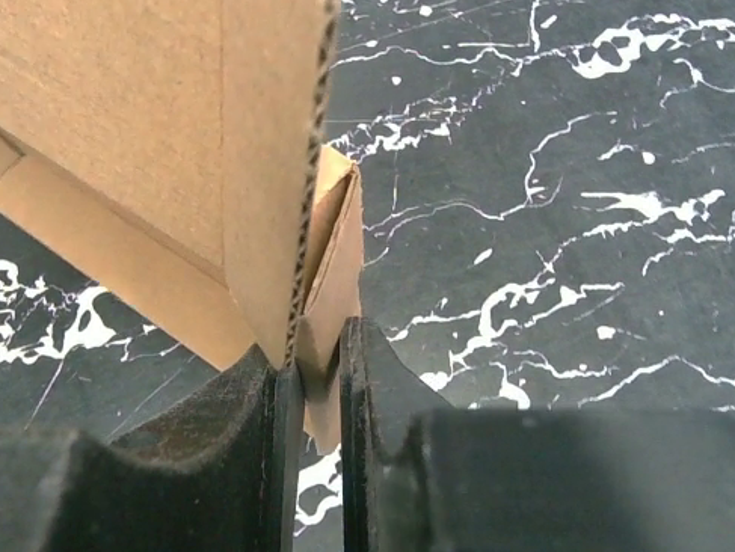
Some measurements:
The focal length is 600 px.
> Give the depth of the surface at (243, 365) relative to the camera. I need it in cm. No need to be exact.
11 centimeters
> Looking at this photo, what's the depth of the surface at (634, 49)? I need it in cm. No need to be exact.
30 centimeters
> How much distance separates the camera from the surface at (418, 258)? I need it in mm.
262 millimeters
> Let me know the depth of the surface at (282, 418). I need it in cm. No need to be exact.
10 centimeters
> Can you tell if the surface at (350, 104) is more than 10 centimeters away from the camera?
Yes
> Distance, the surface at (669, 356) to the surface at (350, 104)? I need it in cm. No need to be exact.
18 centimeters
